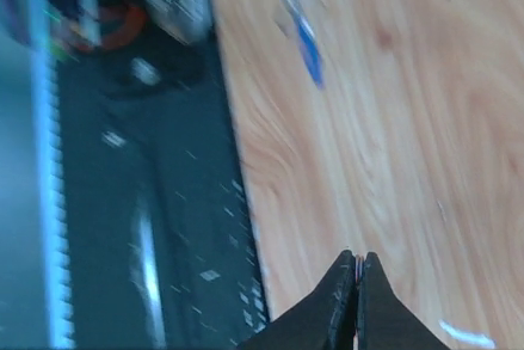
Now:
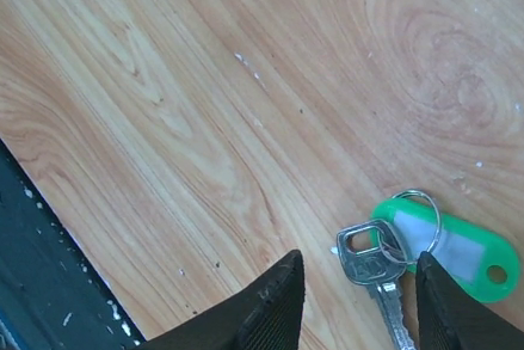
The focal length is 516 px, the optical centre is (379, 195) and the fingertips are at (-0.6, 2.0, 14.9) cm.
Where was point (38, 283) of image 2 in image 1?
[200, 241]
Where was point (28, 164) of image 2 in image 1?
[251, 170]
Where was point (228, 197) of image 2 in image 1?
[390, 265]
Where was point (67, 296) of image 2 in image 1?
[219, 261]
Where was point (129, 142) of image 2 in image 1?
[340, 201]
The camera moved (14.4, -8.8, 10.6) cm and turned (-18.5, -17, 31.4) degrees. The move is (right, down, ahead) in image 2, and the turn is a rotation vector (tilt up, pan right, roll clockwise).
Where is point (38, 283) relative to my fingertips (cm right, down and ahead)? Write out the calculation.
In image 1: (200, 241)
Lens distortion: small
Without the rotation = (200, 241) rotated by (18.5, 17, -31.4) degrees = (357, 124)
Disparity in x = 357 − 38 = 319 px
Pixels from centre = 357 − 379 = -22 px
Depth = (focal length × move right − pixels from centre × move ahead) / disparity = (516 × 14.4 − (-22) × 10.6) / 319 = (7430.4 − (-233.2)) / 319 = 7663.6 / 319 = 24.0 cm
Right of the camera ≈ -16.1 cm
Down from the camera ≈ 4.2 cm
Offset = (right, down, depth) − fingertips = (-16.1, 4.2, 24.0) − (-0.6, 2.0, 14.9) = (-15.5, 2.2, 9.1) cm
Would closing now pinch that exact spot? no
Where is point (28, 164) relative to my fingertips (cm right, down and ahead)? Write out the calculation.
In image 1: (251, 170)
Lens distortion: small
Without the rotation = (251, 170) rotated by (18.5, 17, -31.4) degrees = (358, 38)
Disparity in x = 358 − 28 = 330 px
Pixels from centre = 358 − 379 = -21 px
Depth = (focal length × move right − pixels from centre × move ahead) / disparity = (516 × 14.4 − (-21) × 10.6) / 330 = (7430.4 − (-222.6)) / 330 = 7653 / 330 = 23.2 cm
Right of the camera ≈ -16.0 cm
Down from the camera ≈ -1.4 cm
Offset = (right, down, depth) − fingertips = (-16.0, -1.4, 23.2) − (-0.6, 2.0, 14.9) = (-15.4, -3.4, 8.3) cm
Would closing now pinch that exact spot? no
